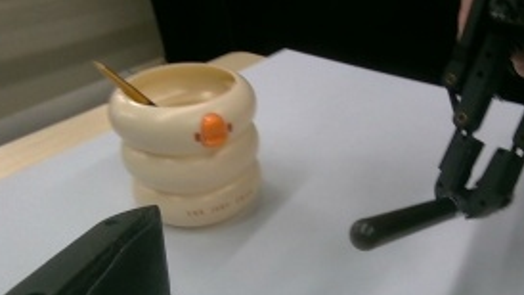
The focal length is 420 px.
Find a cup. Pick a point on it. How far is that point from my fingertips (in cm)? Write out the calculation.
Where the fingertips would meet: pixel (350, 221), depth: about 11.4 cm
Cup: pixel (190, 136), depth: about 26.8 cm
Forward = object depth - fingertip depth = 26.8 - 11.4 = 15.4 cm
Right of the fingertips: about -9.1 cm
Down from the fingertips: about -4.4 cm
Straight-line distance = sqrt(forward^2 + right^2 + down^2) = sqrt(15.4^2 + (-9.1)^2 + (-4.4)^2) = 18.4 cm
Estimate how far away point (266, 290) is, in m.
0.275
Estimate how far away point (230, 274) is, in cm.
28.5
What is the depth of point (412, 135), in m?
0.443
